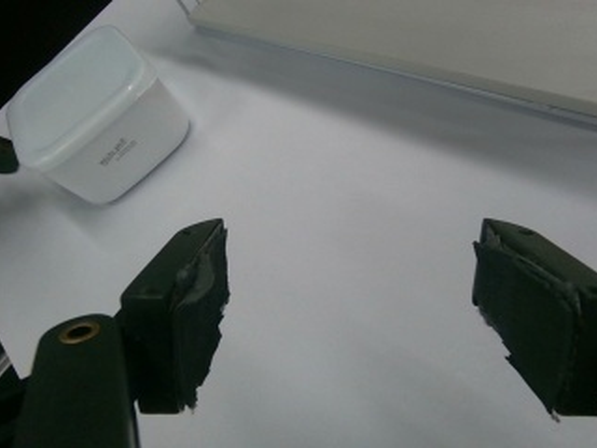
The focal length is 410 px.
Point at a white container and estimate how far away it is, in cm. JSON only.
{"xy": [99, 116], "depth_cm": 26.8}
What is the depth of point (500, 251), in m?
0.090
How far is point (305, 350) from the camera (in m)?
0.210
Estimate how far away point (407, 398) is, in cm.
18.3
